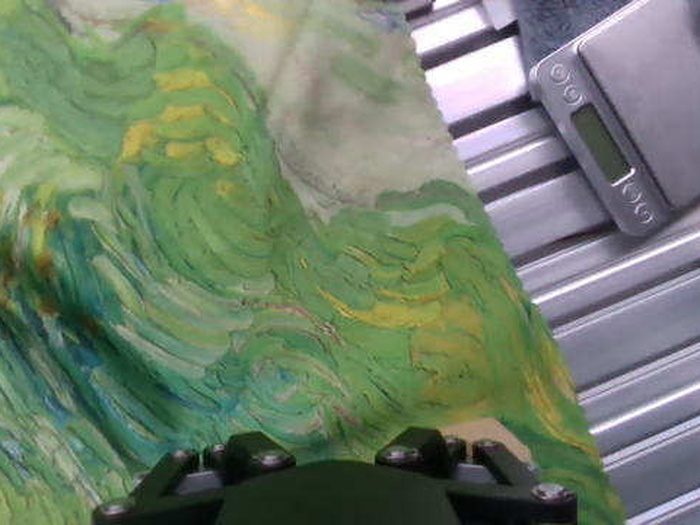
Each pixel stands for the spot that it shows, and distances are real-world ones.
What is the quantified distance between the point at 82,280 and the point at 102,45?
11.9cm

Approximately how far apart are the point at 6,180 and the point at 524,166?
26.6 centimetres

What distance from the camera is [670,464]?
1.213 ft

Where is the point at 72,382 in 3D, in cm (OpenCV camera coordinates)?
(-14.0, 6.0, 33.3)

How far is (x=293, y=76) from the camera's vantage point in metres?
0.335

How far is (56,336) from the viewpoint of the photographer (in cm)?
31.3

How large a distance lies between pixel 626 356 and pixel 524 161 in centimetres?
12.1

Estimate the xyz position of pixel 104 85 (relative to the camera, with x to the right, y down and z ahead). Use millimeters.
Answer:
(-124, -89, 332)

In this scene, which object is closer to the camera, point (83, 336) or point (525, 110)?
point (83, 336)

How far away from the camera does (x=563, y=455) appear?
0.361m

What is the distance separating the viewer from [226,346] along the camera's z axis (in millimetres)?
341

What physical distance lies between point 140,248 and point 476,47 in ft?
0.669

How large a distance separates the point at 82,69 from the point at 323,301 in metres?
0.169

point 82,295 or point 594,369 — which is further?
point 594,369

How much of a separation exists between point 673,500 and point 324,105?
0.950ft

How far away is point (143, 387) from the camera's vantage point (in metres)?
0.331

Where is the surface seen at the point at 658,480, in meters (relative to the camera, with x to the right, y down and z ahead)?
(0.171, 0.121, 0.370)

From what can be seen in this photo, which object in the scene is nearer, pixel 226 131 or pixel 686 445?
pixel 226 131

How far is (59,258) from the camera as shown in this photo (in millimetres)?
332

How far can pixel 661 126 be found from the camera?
33.6 centimetres

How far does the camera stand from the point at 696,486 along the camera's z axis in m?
0.372
